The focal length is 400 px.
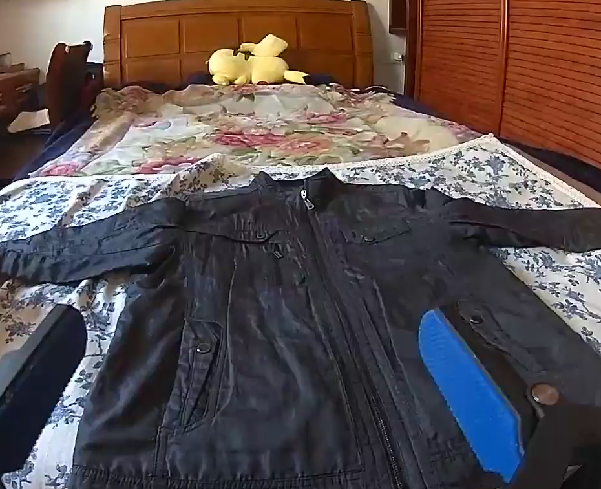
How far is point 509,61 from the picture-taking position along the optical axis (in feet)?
3.75

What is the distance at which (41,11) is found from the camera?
1.58 meters

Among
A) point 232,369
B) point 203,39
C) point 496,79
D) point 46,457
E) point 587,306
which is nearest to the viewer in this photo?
point 46,457

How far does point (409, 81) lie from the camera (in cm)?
184.9

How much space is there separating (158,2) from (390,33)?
136.3 cm

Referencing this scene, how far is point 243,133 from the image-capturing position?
4.235ft

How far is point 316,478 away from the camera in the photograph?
10.56 inches

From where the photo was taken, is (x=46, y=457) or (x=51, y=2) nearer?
(x=46, y=457)

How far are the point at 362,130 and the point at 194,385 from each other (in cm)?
113.9

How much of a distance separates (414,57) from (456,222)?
58.17 inches

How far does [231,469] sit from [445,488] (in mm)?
168

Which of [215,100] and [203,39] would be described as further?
[203,39]

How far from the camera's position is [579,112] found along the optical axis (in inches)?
35.18

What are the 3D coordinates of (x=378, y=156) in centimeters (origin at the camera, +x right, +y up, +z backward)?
(21.2, 23.2, -103.6)

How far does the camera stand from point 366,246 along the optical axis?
62.9 cm

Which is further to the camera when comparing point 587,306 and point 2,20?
point 2,20

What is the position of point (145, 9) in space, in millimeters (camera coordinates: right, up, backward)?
(-801, 1231, -1713)

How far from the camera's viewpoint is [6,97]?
55.73 inches

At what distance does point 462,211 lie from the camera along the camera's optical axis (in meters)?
0.67

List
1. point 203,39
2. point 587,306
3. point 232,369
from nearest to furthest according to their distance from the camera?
point 232,369 → point 587,306 → point 203,39

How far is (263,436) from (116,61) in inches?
80.87

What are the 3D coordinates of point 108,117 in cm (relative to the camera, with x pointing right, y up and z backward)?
(-76.5, 49.9, -140.0)

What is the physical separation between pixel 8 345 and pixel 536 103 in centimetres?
142.8
